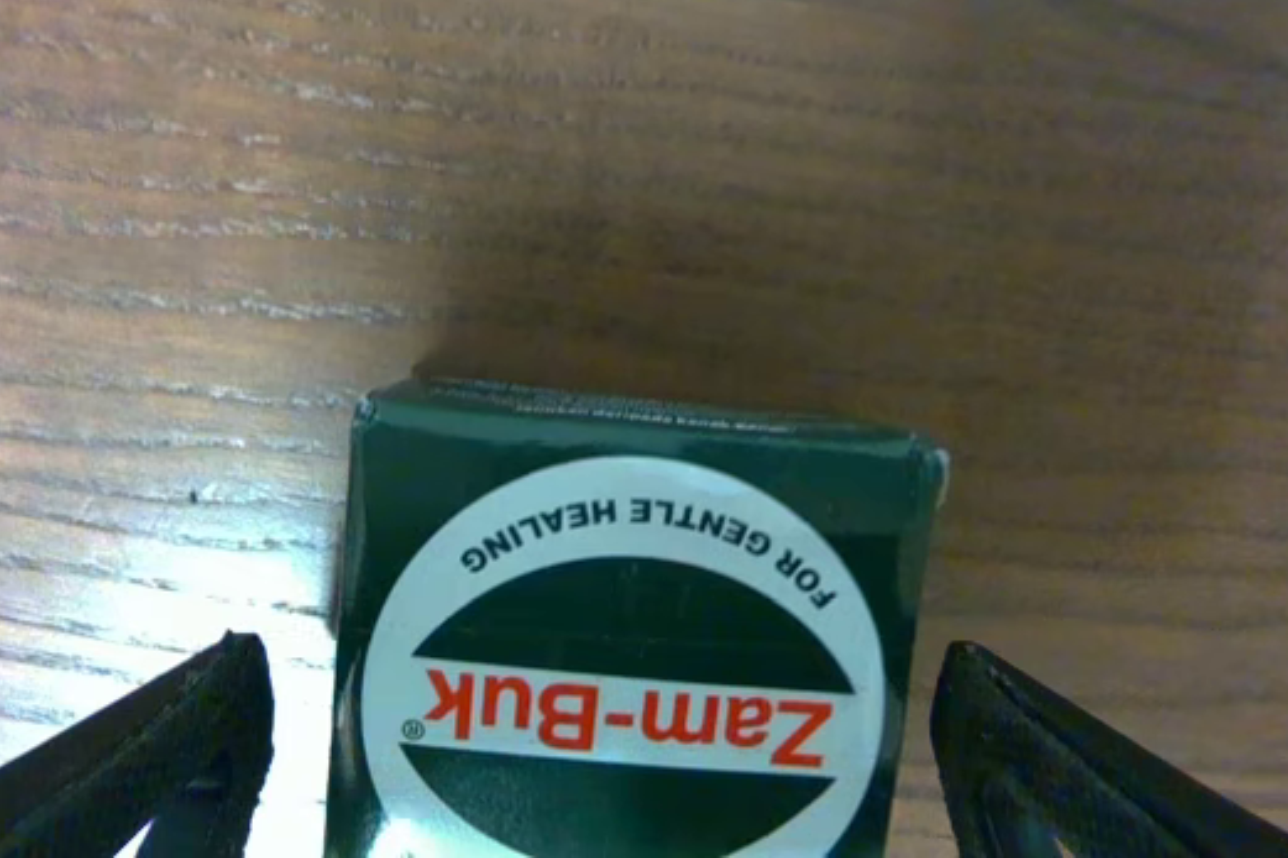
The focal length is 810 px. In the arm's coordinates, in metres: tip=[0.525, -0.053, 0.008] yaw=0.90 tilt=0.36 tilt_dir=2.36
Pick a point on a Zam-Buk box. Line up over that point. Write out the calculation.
Zam-Buk box: at (634, 636)
Where the gripper would land: (599, 704)
Gap right in the image ≈ 0.003 m
Gap up in the image ≈ 0.012 m
Image right, in the arm's axes = (cos(yaw), sin(yaw)) = (cos(0.90), sin(0.90)) = (0.622, 0.783)
Image up, in the arm's axes = (-sin(yaw), cos(yaw)) = (-0.783, 0.622)
Move = gap right · image right + gap up · image up = 0.003 · (0.622, 0.783) + 0.012 · (-0.783, 0.622) = (-0.008, 0.010) m
New position = tip + move = (0.525, -0.053) + (-0.008, 0.010) = (0.517, -0.043) m
Length of the move = √((-0.008)² + 0.010²) = 0.013 m
Lined up to begin with (within 0.02 m)? 0.013 < 0.02, so yes
